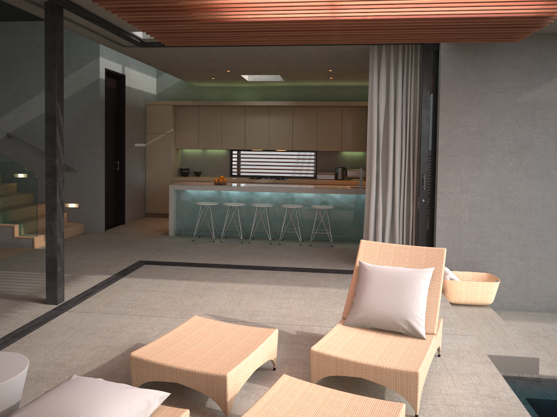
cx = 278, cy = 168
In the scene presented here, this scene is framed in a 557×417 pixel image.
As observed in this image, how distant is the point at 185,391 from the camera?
10.3 ft

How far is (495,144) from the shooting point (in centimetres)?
566

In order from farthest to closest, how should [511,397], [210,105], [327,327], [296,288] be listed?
[210,105], [296,288], [327,327], [511,397]

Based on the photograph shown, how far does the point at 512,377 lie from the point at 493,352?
0.23 metres

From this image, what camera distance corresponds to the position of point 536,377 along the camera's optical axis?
4091mm

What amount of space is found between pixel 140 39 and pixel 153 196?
5.08 metres

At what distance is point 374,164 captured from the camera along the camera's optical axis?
6.19 m

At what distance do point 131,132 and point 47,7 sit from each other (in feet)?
17.7

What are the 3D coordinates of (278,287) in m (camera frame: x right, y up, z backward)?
(0.00, -1.37, -5.50)

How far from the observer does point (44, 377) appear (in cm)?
330

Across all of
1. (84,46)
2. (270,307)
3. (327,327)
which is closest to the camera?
(327,327)

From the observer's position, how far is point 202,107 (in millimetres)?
10612

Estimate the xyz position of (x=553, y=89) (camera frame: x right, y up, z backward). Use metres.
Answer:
(3.18, 0.91, -5.56)

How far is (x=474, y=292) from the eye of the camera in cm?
534

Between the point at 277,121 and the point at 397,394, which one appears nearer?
the point at 397,394

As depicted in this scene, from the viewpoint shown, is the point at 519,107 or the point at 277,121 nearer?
the point at 519,107

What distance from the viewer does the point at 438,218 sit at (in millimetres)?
5778

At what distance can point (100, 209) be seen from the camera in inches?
340

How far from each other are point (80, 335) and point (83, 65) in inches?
229

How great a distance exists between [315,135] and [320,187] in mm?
2117

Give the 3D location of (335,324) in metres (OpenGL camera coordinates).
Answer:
(0.52, -1.42, -4.37)

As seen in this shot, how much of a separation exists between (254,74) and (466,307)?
5503 mm

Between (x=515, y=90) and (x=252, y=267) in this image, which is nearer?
(x=515, y=90)
